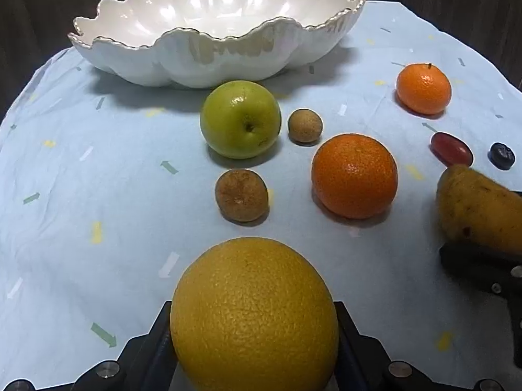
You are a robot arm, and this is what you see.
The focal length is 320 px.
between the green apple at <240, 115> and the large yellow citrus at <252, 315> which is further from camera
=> Looks like the green apple.
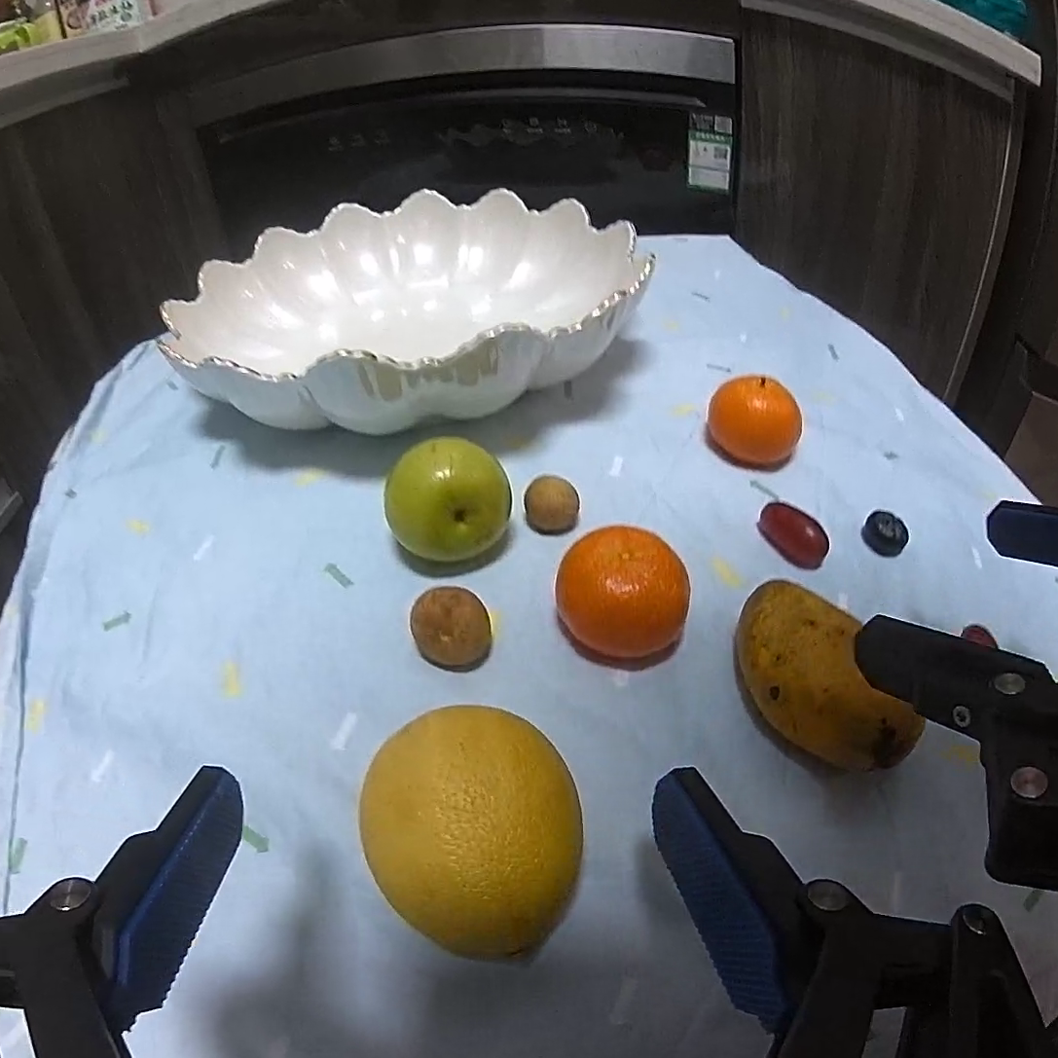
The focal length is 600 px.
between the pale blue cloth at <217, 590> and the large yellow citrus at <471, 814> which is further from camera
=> Looks like the pale blue cloth.
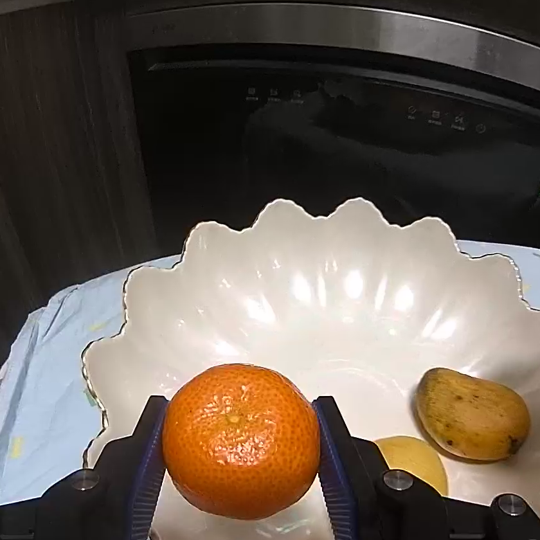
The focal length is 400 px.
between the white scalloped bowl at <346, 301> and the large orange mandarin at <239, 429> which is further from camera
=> Looks like the white scalloped bowl.
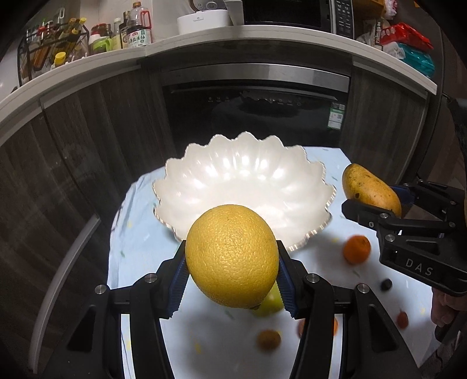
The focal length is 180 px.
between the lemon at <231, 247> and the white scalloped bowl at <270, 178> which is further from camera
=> Looks like the white scalloped bowl.
